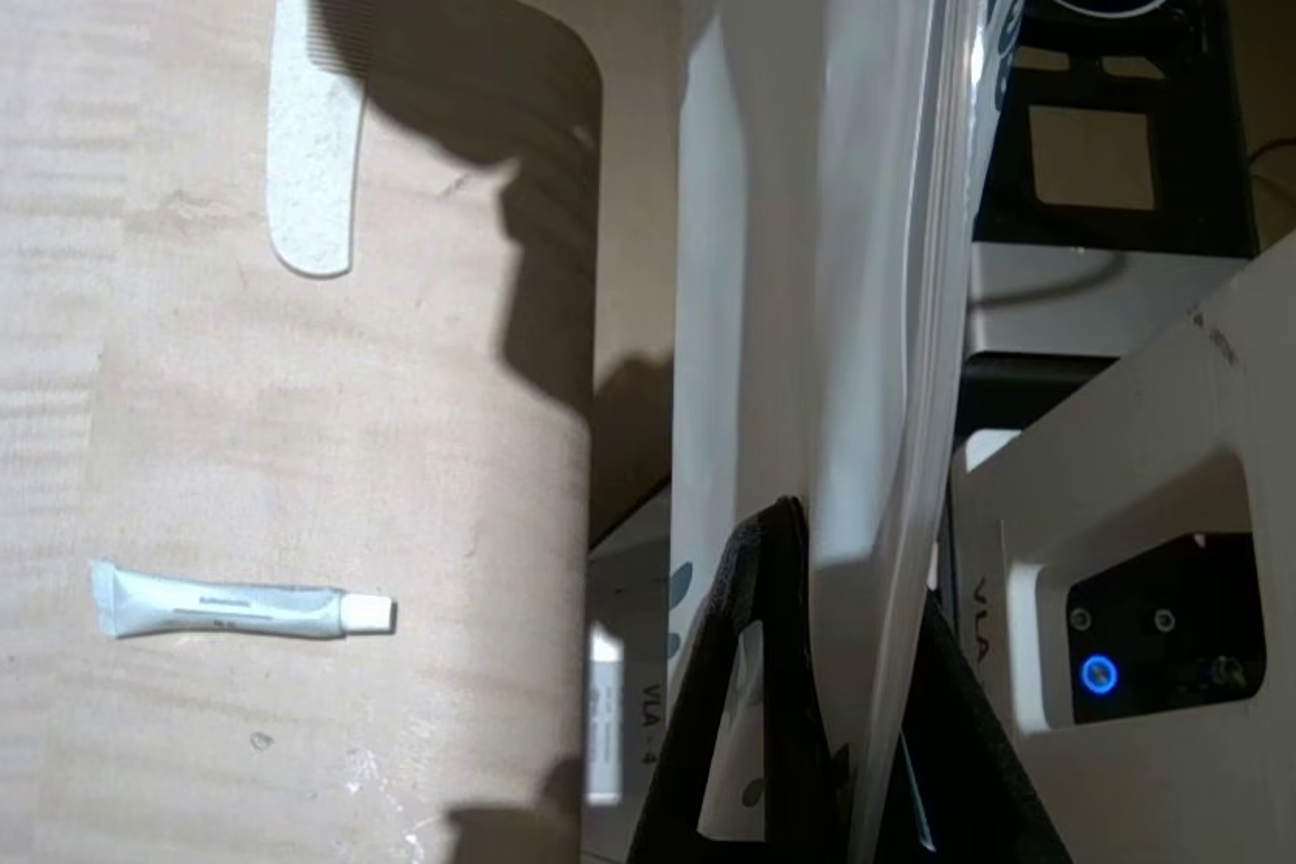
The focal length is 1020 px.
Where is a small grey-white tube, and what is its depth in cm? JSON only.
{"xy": [244, 605], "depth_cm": 25.6}
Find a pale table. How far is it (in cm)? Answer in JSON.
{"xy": [41, 776], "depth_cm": 24.4}
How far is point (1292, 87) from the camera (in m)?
1.386
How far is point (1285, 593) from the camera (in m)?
0.218
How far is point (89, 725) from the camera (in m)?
0.248
